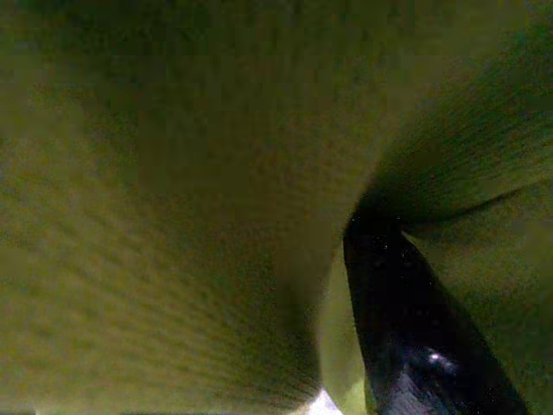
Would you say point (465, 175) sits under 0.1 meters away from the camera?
Yes
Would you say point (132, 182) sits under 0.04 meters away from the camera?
No
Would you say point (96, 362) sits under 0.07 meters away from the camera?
Yes
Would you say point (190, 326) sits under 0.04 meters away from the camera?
No
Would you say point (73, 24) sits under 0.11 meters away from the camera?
Yes
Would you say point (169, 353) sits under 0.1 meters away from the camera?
Yes
